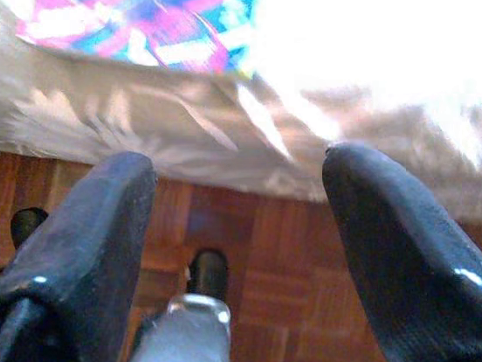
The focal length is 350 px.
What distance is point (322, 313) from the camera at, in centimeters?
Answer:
70.2 centimeters.
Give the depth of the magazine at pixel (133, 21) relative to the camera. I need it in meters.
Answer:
0.245 meters.
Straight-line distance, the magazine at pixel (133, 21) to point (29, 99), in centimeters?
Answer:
11.6 centimeters.
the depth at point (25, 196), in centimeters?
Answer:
67.8 centimeters.
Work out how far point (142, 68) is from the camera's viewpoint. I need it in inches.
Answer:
10.3 inches.
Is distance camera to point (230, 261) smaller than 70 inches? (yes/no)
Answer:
Yes.
